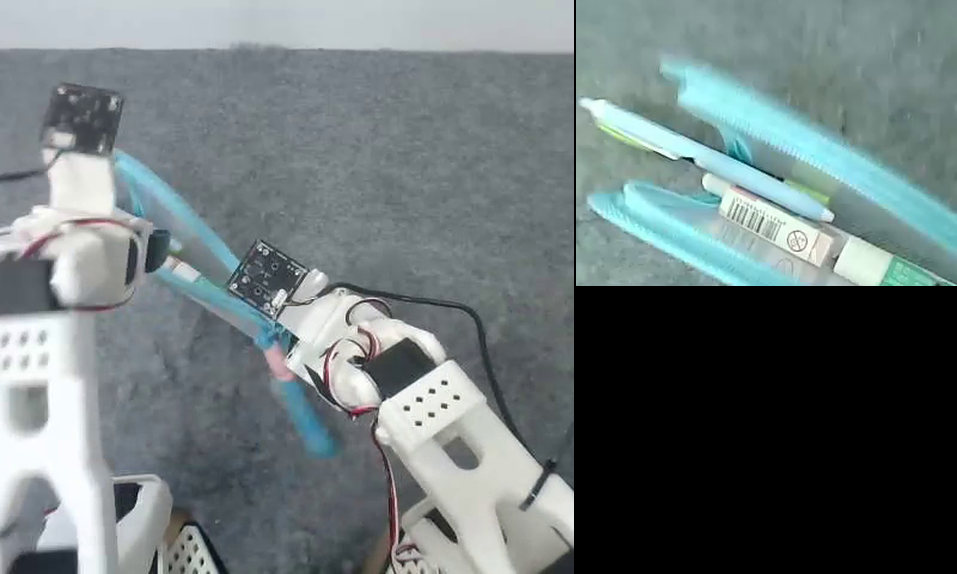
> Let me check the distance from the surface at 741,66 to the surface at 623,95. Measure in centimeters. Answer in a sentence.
A straight line from the surface at 741,66 to the surface at 623,95 would be 6.4 cm long.
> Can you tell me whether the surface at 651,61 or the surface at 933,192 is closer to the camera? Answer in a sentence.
Between the surface at 933,192 and the surface at 651,61, the nearer to the camera turns out to be the surface at 933,192.
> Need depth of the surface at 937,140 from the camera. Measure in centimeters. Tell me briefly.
The depth at the surface at 937,140 is 26.5 cm.
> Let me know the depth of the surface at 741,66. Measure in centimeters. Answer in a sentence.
The distance between the lens and the surface at 741,66 is 29.0 cm.
